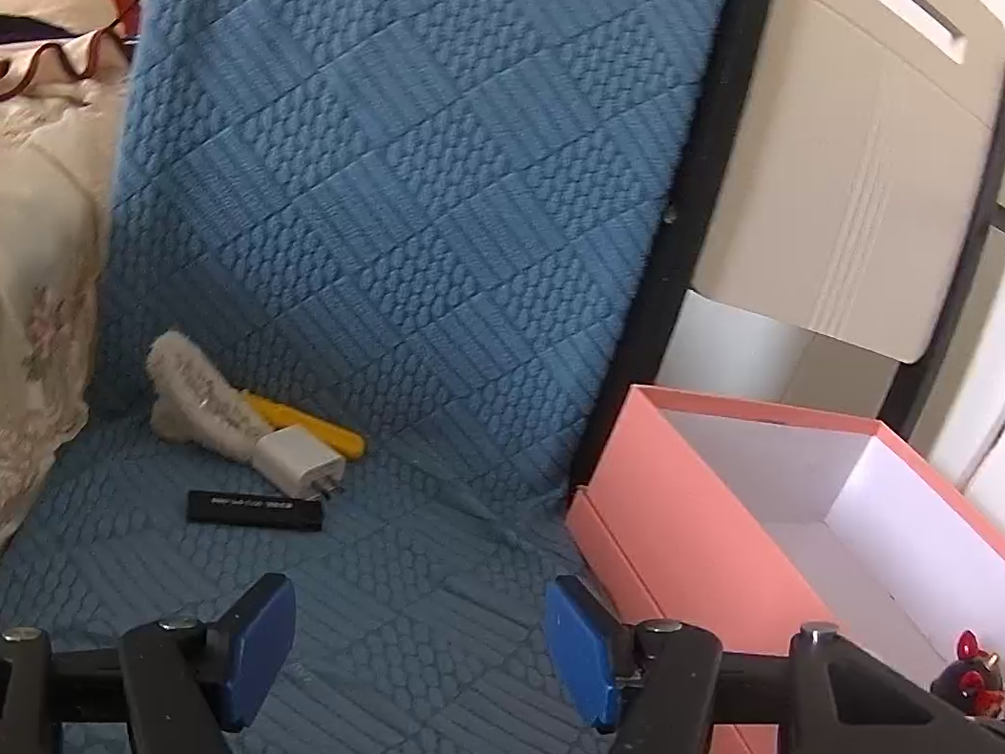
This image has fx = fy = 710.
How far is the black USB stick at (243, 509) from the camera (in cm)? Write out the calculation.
Real size ≈ 8.5 cm
Edge pixels: (187, 505), (322, 515)
Size in pixels = √((322 − 187)² + (515 − 505)²) = 135 px
Distance from the camera = focal length × real size ÷ size in pixels = 710 × 8.5 ÷ 135 = 44.7 cm
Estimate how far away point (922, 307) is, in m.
0.508
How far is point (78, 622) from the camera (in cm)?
32.0
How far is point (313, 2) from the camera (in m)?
0.389
